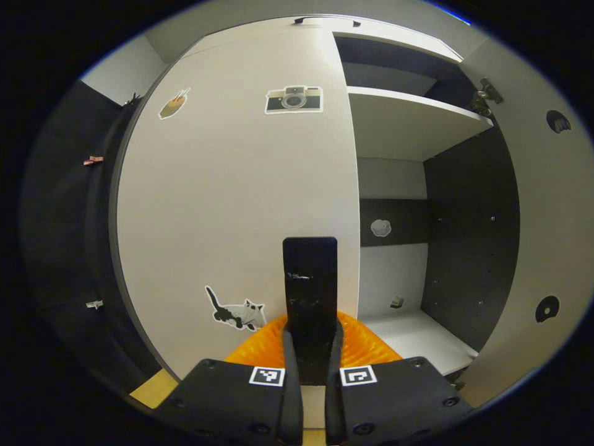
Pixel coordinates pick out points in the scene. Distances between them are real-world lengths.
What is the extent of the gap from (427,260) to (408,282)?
0.257ft

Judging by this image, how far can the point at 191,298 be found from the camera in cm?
15.1

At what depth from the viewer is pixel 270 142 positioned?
0.467 feet

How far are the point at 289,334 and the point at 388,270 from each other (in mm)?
397

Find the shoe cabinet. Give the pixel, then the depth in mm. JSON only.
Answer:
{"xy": [412, 124], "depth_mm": 232}

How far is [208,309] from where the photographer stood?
0.492ft

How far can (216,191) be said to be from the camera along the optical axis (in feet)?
0.478

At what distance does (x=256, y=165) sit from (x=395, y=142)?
0.300 metres

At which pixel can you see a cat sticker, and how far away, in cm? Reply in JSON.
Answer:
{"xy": [234, 311], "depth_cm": 14.8}

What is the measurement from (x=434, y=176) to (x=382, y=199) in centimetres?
14.3

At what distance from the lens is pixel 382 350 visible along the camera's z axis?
0.248ft

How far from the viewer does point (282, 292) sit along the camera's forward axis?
0.470 feet

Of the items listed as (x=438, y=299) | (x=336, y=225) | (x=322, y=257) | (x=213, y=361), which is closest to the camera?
(x=213, y=361)

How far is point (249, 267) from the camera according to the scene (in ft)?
0.475

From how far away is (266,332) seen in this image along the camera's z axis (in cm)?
10.8

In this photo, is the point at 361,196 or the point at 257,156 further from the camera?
the point at 361,196

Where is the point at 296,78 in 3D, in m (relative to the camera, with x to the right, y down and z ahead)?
(-0.004, -0.156, 0.142)

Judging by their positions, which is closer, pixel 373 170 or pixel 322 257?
pixel 322 257

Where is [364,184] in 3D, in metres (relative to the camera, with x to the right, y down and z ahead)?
(0.152, -0.100, 0.421)
